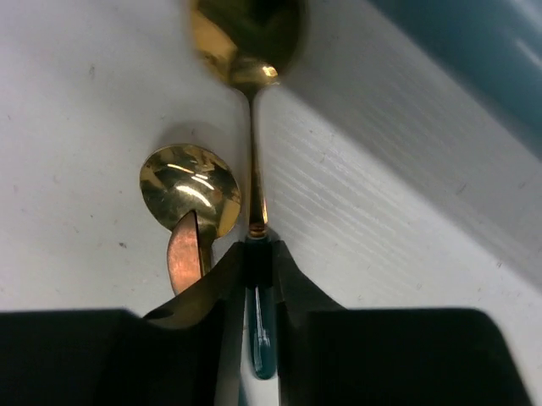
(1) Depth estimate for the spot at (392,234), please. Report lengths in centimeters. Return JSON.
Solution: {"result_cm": 14.9}
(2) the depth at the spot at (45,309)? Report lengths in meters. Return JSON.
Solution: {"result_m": 0.170}
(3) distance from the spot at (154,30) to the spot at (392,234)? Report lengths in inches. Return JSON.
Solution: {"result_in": 5.0}
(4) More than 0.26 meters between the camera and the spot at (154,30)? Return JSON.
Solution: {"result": false}
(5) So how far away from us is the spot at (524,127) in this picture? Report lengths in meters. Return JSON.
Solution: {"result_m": 0.132}
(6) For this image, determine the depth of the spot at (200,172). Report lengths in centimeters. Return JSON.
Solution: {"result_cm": 12.9}
